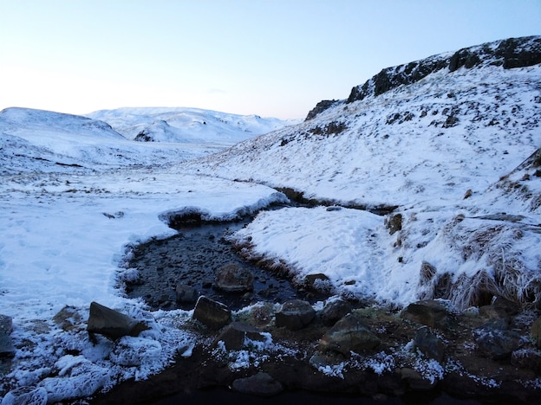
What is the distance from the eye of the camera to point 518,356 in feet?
17.8

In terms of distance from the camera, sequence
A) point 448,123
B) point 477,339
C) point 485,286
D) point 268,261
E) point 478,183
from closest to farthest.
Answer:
1. point 477,339
2. point 485,286
3. point 268,261
4. point 478,183
5. point 448,123

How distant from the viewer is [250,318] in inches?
291

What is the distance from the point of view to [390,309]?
825 centimetres

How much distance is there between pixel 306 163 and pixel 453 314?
24.4 m

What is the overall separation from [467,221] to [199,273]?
8.21m

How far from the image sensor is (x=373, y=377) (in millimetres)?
5539

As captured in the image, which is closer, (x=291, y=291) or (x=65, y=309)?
(x=65, y=309)

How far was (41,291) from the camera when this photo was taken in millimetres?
8101

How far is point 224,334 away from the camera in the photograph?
6.34 metres

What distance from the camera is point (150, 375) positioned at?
566 centimetres

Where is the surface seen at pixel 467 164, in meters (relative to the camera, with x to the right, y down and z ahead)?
(12.13, -2.32, 20.49)

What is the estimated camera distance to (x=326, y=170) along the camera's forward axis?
89.6ft

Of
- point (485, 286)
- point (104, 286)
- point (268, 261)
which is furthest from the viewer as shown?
point (268, 261)

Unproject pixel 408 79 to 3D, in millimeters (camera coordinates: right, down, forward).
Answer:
(18878, -16872, 45472)

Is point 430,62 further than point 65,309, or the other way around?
point 430,62

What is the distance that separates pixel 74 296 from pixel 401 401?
752 centimetres

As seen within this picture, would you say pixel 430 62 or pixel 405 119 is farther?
pixel 430 62

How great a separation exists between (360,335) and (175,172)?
1503 inches

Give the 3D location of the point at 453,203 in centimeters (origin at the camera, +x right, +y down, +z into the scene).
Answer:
(732, 5, 1330)

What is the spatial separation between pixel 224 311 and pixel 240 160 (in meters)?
35.4

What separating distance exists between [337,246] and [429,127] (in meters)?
20.4

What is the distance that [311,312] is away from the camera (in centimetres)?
698
